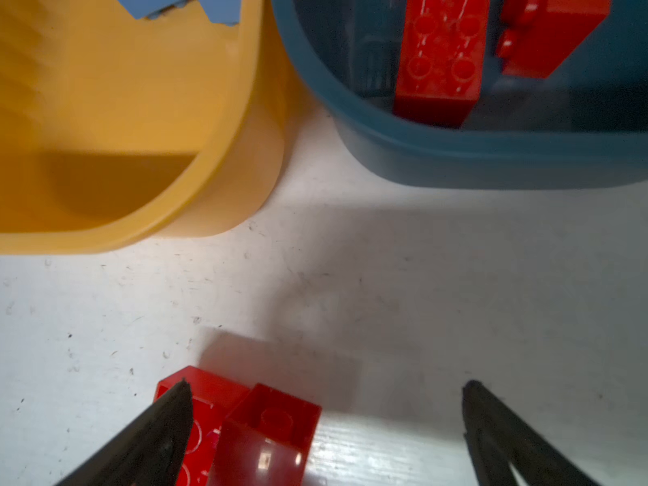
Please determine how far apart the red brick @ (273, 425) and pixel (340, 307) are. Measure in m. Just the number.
0.050
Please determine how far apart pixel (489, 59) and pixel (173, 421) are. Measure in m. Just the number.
0.179
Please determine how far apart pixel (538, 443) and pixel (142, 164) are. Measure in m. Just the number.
0.185
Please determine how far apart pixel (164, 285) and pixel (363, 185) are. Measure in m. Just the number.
0.109
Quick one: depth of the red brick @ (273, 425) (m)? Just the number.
0.101
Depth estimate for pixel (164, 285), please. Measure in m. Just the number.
0.138
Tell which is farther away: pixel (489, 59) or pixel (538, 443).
pixel (489, 59)
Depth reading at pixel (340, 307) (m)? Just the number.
0.125
